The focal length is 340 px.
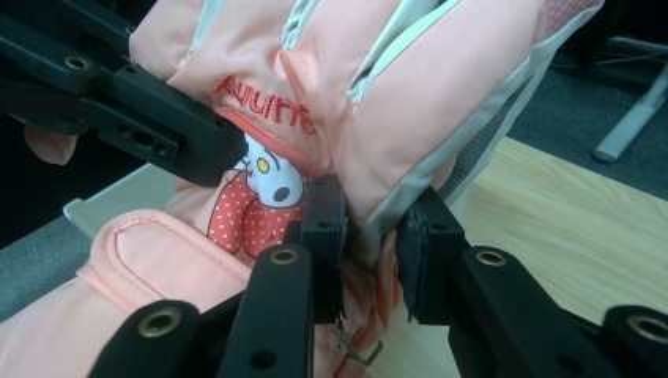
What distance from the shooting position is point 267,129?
0.087 m

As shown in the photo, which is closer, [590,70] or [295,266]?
[295,266]

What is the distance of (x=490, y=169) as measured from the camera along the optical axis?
0.437 metres

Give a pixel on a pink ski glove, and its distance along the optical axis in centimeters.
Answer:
(410, 87), 7.4 centimeters

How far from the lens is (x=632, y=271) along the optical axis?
32.8cm

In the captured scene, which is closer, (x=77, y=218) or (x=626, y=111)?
(x=77, y=218)

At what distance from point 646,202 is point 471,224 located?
0.192m

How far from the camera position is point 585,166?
119.2 centimetres

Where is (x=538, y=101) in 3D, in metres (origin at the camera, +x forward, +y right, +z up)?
(1.479, 0.894, 0.385)

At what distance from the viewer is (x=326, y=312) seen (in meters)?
0.075

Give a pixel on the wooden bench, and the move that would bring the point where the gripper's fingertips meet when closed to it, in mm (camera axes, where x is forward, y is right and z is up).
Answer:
(567, 213), offset (268, 254, -18)

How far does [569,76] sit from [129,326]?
6.465 ft

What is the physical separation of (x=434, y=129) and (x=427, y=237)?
0.075 feet

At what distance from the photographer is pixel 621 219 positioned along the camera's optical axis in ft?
1.200

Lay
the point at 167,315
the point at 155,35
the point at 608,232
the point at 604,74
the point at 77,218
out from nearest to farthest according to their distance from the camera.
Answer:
1. the point at 167,315
2. the point at 155,35
3. the point at 77,218
4. the point at 608,232
5. the point at 604,74

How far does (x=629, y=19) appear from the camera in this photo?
144.8 centimetres

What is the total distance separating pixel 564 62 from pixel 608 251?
1699 millimetres

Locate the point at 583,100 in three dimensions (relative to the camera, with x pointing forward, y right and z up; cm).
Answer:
(144.6, 107.1, 38.4)

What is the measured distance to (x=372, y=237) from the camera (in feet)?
0.297
